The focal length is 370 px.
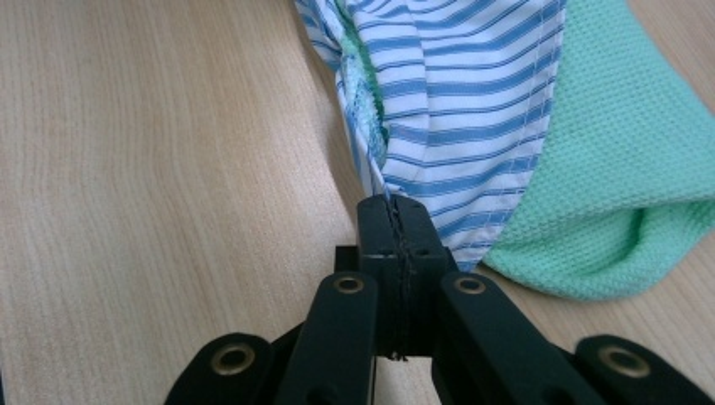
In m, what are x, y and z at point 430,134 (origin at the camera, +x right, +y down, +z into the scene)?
(0.023, -0.021, 0.112)

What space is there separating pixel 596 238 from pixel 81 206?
0.17 metres

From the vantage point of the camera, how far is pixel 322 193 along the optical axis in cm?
12.5

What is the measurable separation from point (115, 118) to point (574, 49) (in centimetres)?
17.0

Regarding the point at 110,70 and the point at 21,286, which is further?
the point at 110,70

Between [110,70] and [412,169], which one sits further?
[110,70]

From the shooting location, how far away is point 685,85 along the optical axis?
14.3cm

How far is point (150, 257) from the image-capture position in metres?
0.11

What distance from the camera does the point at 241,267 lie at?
0.370ft

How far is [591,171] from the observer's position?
0.13m

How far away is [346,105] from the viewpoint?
0.355ft

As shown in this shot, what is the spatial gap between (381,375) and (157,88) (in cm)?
12.1

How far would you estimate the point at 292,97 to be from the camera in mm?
135

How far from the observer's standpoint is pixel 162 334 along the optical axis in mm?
103

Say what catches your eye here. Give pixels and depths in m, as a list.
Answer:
- cloth (506, 108): 0.136 m

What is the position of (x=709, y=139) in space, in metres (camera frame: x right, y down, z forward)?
(0.130, -0.023, 0.134)

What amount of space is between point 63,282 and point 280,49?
105 mm
